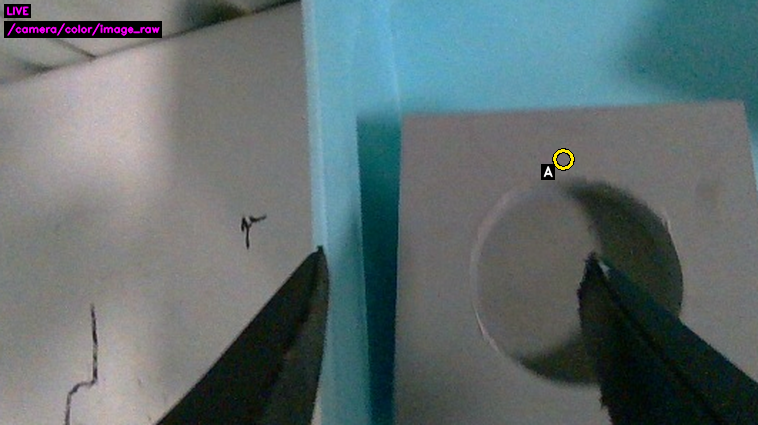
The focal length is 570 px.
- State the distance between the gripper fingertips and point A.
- approx. 6.3 cm
